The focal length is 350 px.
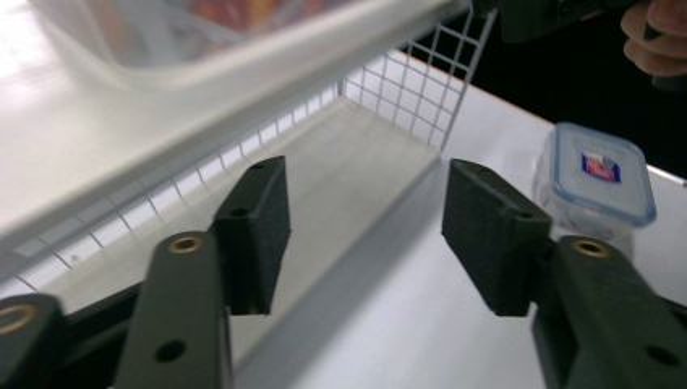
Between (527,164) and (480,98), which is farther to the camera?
(480,98)

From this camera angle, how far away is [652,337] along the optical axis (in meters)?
0.052

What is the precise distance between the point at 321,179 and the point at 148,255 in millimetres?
171

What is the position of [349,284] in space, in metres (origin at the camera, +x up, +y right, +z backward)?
(-0.077, 0.005, -0.304)

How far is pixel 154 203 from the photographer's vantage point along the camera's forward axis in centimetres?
32.9

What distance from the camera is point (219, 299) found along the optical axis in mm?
61

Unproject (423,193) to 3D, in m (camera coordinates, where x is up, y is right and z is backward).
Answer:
(0.001, 0.086, -0.379)

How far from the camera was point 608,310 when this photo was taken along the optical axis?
5.7 cm

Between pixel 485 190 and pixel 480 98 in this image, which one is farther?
pixel 480 98

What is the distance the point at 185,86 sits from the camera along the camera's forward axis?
0.434 ft

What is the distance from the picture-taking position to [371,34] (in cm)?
17.3

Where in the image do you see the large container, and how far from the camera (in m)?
[245, 33], 0.139 m

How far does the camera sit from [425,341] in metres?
0.278

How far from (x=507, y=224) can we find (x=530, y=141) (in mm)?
434

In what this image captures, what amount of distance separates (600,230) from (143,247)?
423 millimetres

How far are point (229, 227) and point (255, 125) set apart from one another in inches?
2.71

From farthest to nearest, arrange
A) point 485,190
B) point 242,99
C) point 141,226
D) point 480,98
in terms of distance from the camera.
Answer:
point 480,98
point 141,226
point 242,99
point 485,190

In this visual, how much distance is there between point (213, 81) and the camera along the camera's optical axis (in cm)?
13.5
